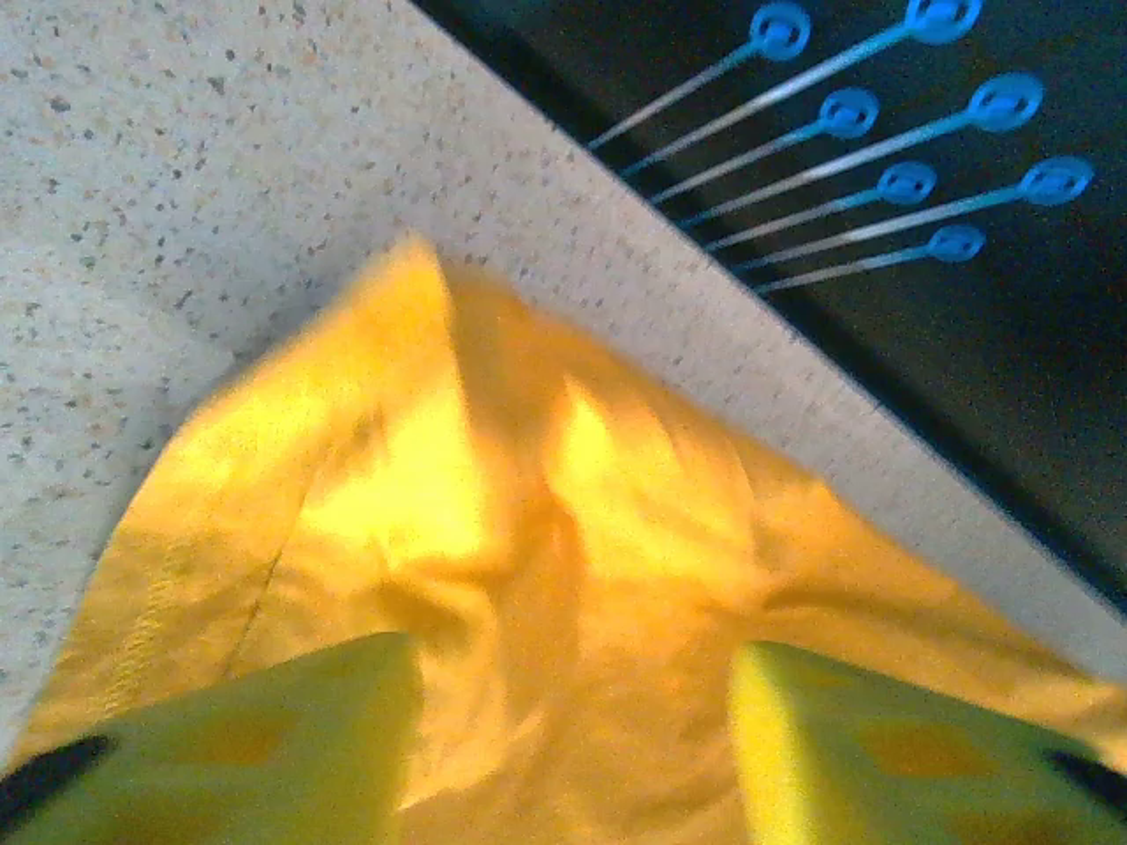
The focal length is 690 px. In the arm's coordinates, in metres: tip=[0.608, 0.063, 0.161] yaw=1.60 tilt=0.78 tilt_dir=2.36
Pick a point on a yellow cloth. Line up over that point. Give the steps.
Yellow cloth: pixel (444, 467)
Spot straight below the gripper: (309, 548)
Offset right in the image ≈ 0.031 m
Offset up in the image ≈ 0.024 m
Image right, in the arm's axes = (cos(yaw), sin(yaw)) = (cos(1.60), sin(1.60)) = (-0.029, 1.000)
Image up, in the arm's axes = (-sin(yaw), cos(yaw)) = (-1.000, -0.029)
Move = offset right × image right + offset up × image up = 0.031 × (-0.029, 1.000) + 0.024 × (-1.000, -0.029) = (-0.025, 0.030) m
New position = tip + move = (0.608, 0.063) + (-0.025, 0.030) = (0.583, 0.093) m
Distance to move = √((-0.025)² + 0.030²) = 0.039 m
Lined up before the move (within 0.02 m)? 0.039 ≥ 0.02, so no
